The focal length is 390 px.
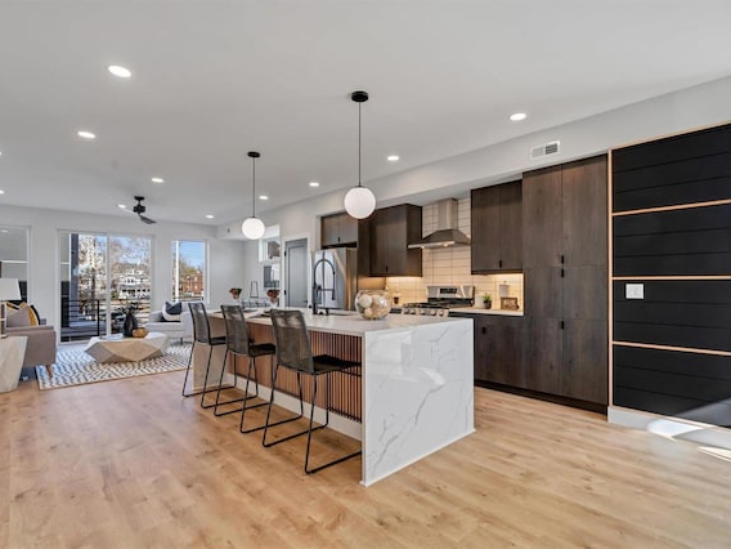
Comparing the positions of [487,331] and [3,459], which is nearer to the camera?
[3,459]

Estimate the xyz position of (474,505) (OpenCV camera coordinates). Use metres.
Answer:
(0.59, 1.26, 2.14)

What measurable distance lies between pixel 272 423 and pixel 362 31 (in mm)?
3059

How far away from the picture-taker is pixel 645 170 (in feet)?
10.7

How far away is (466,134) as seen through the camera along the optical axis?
3975 mm

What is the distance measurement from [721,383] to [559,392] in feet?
4.15

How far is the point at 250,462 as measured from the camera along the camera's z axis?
8.85ft

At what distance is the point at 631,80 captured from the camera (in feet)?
9.64

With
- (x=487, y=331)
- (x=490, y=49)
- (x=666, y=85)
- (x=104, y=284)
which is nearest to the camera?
(x=490, y=49)

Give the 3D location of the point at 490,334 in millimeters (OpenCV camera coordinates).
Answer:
(1428, 680, 4463)

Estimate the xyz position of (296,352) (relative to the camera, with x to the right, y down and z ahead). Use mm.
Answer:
(-467, 530, 2681)

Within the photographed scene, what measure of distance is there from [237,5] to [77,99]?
1.93 metres

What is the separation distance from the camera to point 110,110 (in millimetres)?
3363

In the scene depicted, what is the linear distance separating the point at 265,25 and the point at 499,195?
128 inches

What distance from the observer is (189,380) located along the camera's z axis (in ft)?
16.1

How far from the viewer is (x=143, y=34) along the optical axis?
2.34 metres

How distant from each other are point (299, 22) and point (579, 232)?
9.89ft

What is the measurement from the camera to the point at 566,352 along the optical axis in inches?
150

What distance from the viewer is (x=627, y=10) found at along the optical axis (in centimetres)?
219

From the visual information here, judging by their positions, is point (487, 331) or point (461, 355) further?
point (487, 331)

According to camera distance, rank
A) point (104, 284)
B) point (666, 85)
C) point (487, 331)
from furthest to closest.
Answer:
point (104, 284), point (487, 331), point (666, 85)

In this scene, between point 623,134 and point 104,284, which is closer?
point 623,134

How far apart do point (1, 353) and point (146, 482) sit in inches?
136
